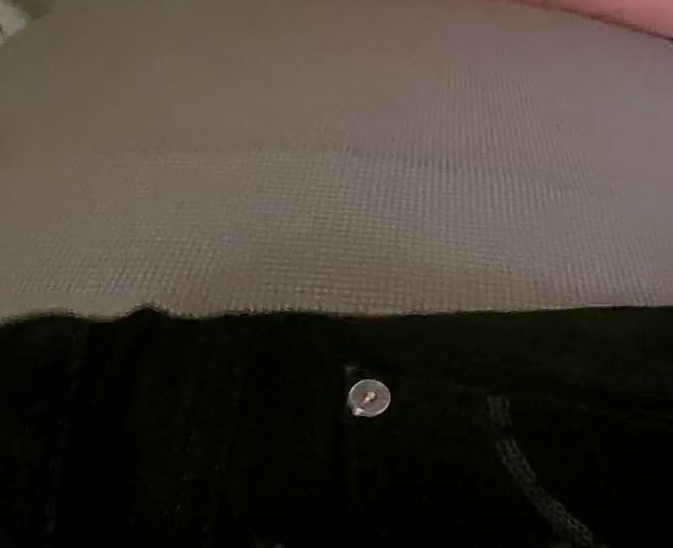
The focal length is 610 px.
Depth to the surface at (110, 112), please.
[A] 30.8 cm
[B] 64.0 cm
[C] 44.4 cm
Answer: A
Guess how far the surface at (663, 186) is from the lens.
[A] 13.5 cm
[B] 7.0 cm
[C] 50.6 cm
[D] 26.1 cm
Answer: D
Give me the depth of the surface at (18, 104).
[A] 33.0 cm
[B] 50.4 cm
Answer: A
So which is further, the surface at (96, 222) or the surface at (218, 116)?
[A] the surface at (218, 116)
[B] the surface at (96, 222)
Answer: A
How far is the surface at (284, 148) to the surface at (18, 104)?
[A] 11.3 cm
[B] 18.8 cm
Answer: B
